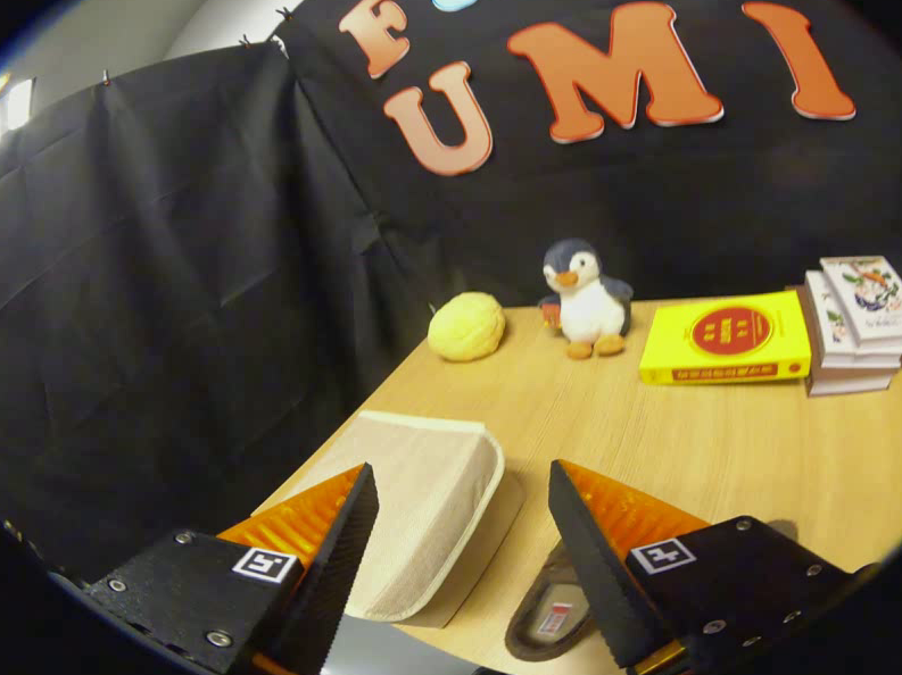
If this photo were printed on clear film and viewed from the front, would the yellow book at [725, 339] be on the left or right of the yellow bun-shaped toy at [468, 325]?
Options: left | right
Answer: right
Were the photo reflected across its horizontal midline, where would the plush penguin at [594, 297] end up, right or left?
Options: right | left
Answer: right
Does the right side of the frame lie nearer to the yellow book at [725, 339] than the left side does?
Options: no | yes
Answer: yes
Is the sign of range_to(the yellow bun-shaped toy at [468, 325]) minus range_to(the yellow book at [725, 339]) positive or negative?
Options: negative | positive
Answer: positive
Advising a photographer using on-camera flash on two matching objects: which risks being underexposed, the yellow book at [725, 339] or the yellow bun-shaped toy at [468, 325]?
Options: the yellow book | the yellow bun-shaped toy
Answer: the yellow bun-shaped toy
